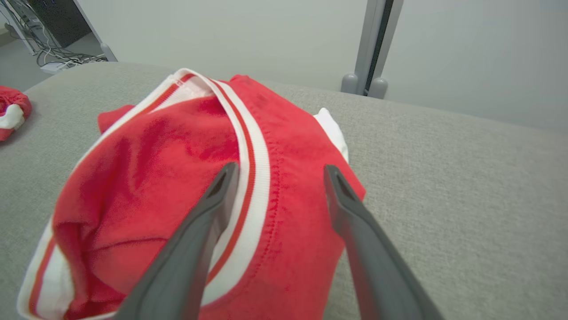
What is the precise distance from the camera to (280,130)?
12.8cm

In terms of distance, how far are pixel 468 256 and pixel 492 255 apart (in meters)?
0.018

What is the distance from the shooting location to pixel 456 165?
0.655 feet

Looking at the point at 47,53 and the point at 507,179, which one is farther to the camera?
the point at 47,53

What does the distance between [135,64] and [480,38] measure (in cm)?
65.9

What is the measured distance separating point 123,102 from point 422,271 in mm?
392

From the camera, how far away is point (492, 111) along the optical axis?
46.6 centimetres

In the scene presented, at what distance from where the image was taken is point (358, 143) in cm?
22.3

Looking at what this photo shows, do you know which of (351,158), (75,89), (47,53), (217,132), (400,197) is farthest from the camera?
(47,53)

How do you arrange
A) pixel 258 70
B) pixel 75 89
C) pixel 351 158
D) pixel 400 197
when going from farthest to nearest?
pixel 258 70
pixel 75 89
pixel 351 158
pixel 400 197

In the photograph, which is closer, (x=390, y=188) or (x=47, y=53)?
(x=390, y=188)

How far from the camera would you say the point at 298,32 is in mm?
515

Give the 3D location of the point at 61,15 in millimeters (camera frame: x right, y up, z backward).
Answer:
(-1579, 1005, -1441)

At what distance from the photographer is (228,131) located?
0.118 metres

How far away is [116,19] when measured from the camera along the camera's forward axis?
0.717 m

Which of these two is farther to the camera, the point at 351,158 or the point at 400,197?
the point at 351,158

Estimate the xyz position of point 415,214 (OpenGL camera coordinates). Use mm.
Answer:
(103, -44, -167)

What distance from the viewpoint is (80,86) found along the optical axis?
0.362m

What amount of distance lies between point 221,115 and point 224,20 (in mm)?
570

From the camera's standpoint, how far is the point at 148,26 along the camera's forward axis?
2.237 ft

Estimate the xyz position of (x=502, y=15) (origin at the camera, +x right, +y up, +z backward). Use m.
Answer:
(0.380, 0.244, -0.351)

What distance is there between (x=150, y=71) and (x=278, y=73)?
1.091 ft

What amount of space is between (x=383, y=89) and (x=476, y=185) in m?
0.401
